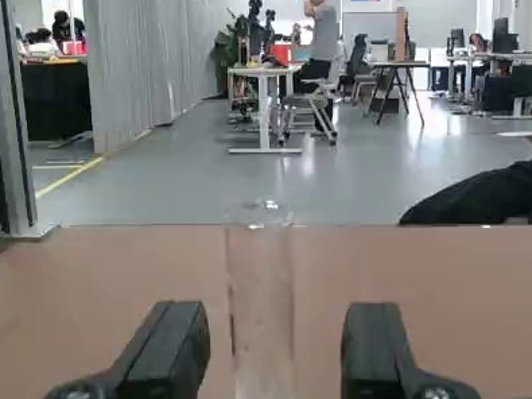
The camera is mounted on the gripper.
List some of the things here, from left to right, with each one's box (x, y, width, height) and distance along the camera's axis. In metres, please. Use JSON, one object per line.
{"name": "white desk", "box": [228, 65, 74, 89], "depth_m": 4.316}
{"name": "computer monitor", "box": [492, 32, 27, 22], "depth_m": 6.454}

